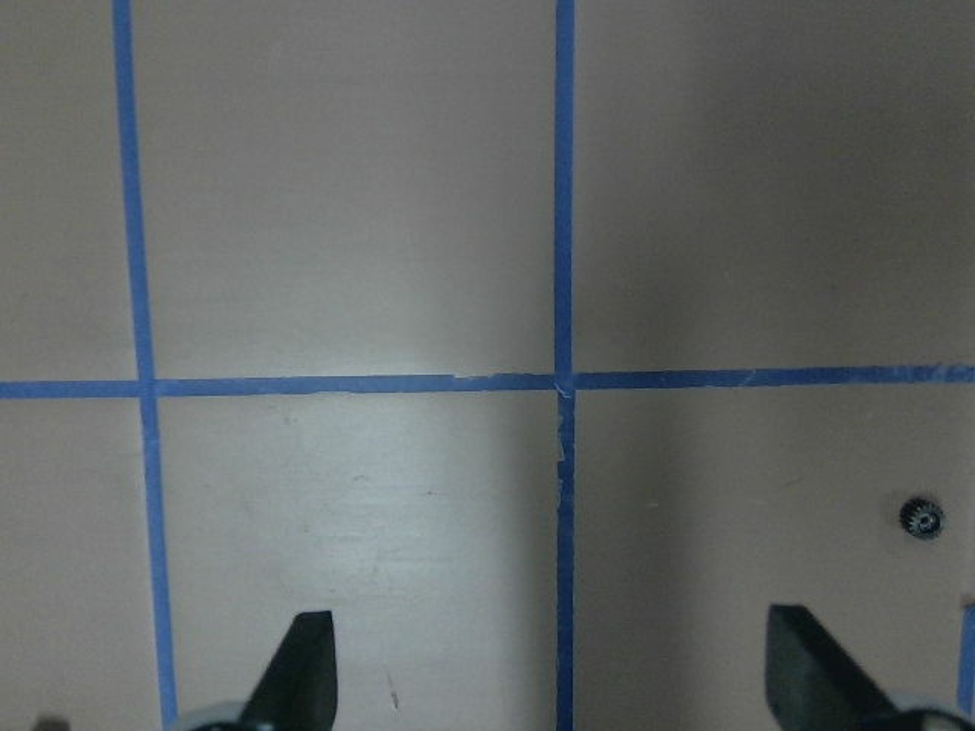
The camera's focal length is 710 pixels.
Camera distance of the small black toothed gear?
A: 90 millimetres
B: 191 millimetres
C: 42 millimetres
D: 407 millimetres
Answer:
D
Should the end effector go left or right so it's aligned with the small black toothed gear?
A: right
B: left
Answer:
A
